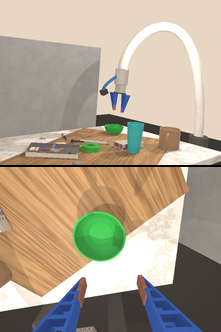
Operator: What is the distance between the camera and the bowl seen at (99, 236)? Answer in a sentence.
Robot: Seen from the camera, the bowl seen at (99, 236) lies at a depth of 19 cm.
Operator: I want the one farther from the camera, the spot at (175, 243) or the spot at (165, 181). Answer in a sentence.
Robot: Measured from the camera, the farther of the spot at (175, 243) and the spot at (165, 181) is the spot at (175, 243).
Operator: distance camera the spot at (75, 201)
Answer in a sentence.
Robot: The range from the camera to the spot at (75, 201) is 16 cm.
Operator: Give me the range from the camera to the spot at (60, 213). Answer in a sentence.
Robot: Measured from the camera, the spot at (60, 213) is 17 cm away.
Operator: Along the camera's depth axis, how much farther is the spot at (141, 312) than the spot at (165, 249)? Answer in a sentence.
Robot: The depth gap between the spot at (165, 249) and the farther spot at (141, 312) is 167 cm.
Operator: What's the distance to the spot at (199, 183) from the camera position? Answer in a sentence.
Robot: Looking through the camera, the spot at (199, 183) is about 32 cm away.
